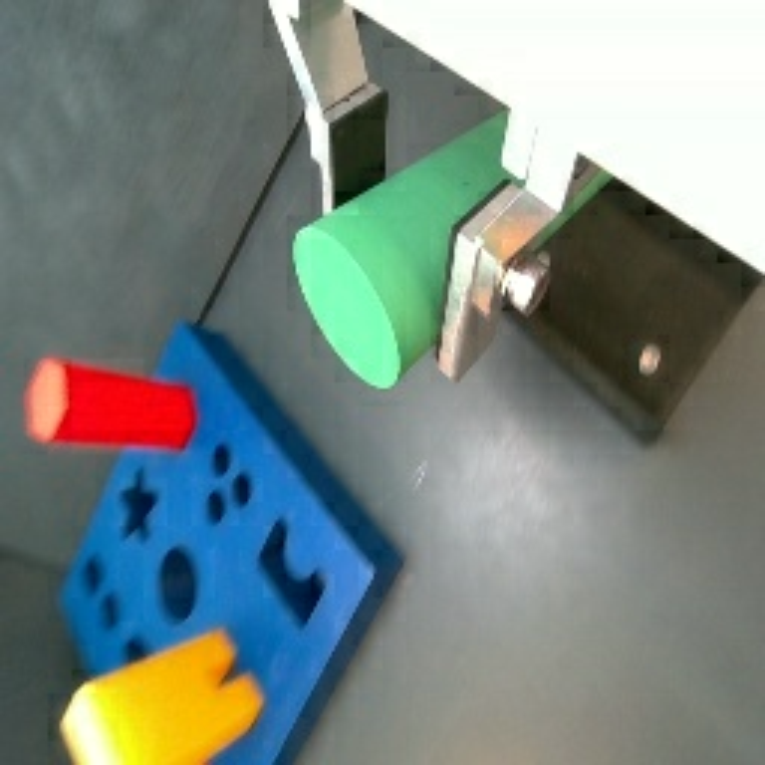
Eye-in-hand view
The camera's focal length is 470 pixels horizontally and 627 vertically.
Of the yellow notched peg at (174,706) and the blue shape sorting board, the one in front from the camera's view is the yellow notched peg.
